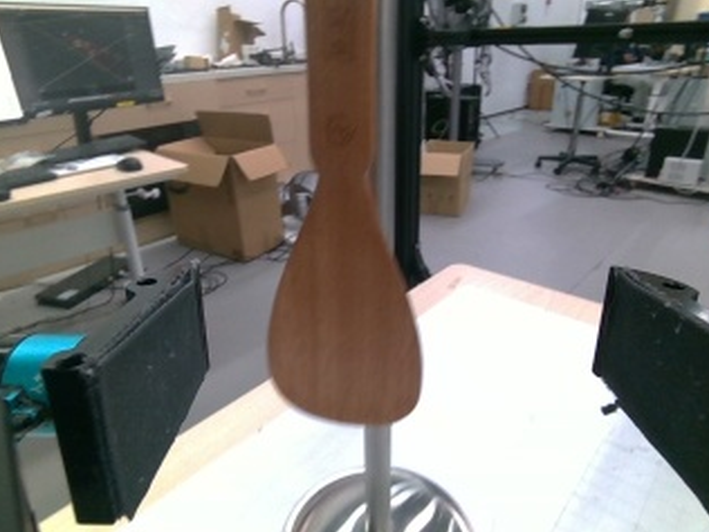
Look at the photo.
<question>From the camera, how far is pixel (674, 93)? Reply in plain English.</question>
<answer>3.50 meters or so.</answer>
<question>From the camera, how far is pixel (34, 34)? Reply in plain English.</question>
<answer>1.47 meters or so.</answer>
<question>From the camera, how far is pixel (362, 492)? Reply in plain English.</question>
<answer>0.40 meters or so.</answer>
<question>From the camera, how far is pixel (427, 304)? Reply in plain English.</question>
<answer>0.71 meters or so.</answer>
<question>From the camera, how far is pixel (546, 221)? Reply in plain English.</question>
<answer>2.86 meters or so.</answer>
